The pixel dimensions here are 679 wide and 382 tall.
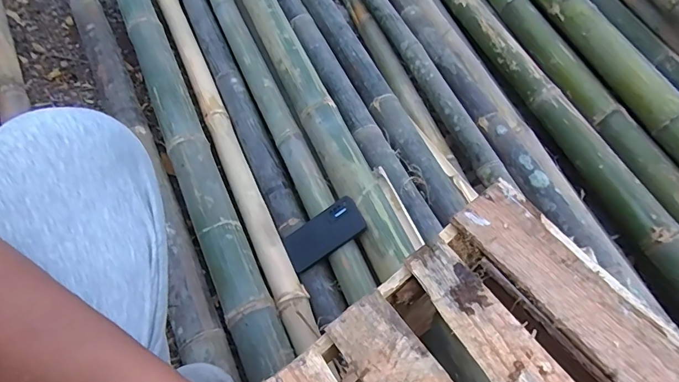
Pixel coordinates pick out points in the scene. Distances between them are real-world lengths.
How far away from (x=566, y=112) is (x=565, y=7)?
336mm

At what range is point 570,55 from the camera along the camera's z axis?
114.7cm

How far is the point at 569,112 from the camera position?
1.045m

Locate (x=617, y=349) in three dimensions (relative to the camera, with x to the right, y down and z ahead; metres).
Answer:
(0.212, 0.121, 0.326)

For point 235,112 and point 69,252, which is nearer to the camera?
point 69,252

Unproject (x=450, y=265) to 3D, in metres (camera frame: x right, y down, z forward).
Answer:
(0.097, 0.065, 0.373)

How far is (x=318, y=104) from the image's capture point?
908 mm

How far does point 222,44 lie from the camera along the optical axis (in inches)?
43.31

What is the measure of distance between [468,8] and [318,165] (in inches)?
30.83

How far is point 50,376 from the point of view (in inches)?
8.89

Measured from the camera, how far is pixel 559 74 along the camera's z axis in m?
1.148

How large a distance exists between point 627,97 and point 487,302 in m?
0.952

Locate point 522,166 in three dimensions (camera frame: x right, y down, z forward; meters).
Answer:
(0.407, -0.055, 0.952)

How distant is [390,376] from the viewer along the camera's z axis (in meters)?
0.335

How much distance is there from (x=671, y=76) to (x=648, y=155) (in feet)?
1.269

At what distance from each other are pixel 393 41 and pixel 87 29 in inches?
31.58

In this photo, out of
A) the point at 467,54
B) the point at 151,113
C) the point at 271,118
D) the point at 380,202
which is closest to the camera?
the point at 380,202

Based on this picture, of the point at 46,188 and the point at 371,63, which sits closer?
the point at 46,188

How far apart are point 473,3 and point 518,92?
0.331 metres

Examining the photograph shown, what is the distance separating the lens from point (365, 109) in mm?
991

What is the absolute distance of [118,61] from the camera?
3.329ft

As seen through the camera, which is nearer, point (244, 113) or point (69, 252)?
point (69, 252)

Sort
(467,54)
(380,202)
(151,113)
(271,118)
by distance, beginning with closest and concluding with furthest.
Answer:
(380,202), (271,118), (151,113), (467,54)
